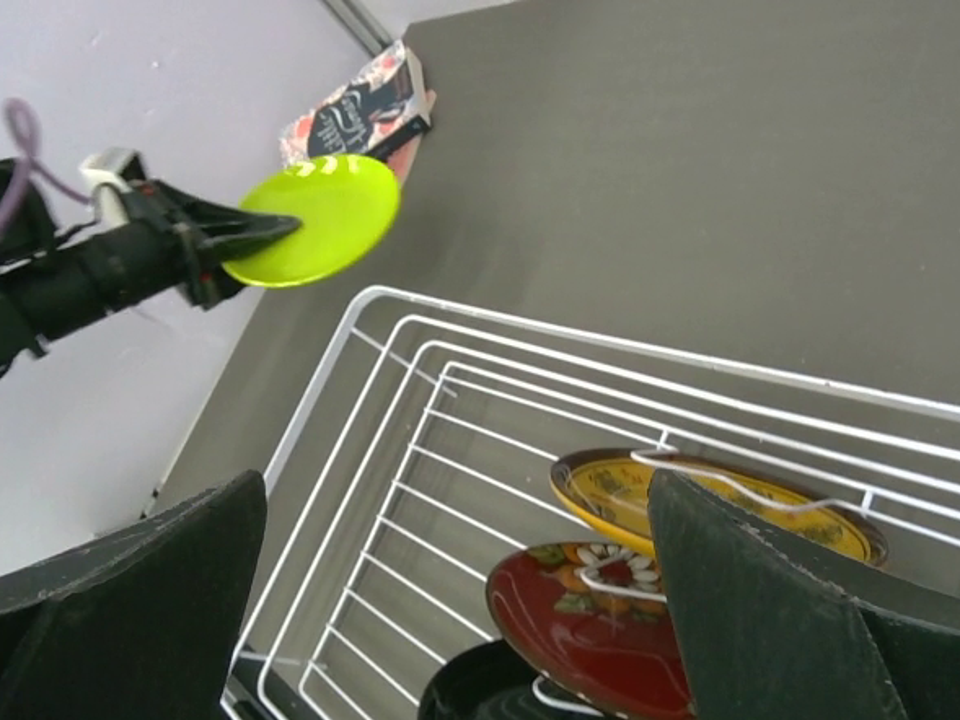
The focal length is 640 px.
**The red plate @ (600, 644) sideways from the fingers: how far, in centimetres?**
I'd say 5.7 cm right.

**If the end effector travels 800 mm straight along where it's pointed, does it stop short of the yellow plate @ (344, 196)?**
no

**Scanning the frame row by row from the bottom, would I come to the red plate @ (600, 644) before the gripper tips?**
Yes.

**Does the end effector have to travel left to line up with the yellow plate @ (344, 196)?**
yes

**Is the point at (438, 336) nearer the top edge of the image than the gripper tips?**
Yes.

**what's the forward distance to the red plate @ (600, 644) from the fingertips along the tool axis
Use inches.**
Approx. 0.4 in.

